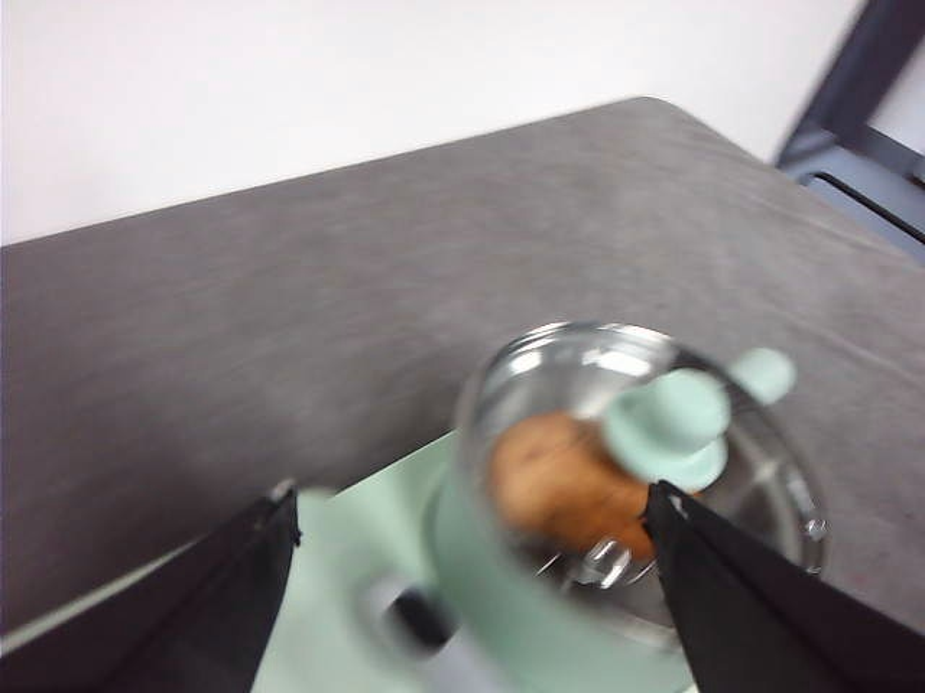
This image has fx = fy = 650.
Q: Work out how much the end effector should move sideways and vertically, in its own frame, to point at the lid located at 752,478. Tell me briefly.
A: Move the gripper 5.2 inches right and 3.8 inches down.
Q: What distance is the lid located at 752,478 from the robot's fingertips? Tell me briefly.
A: The gap is 9.2 inches.
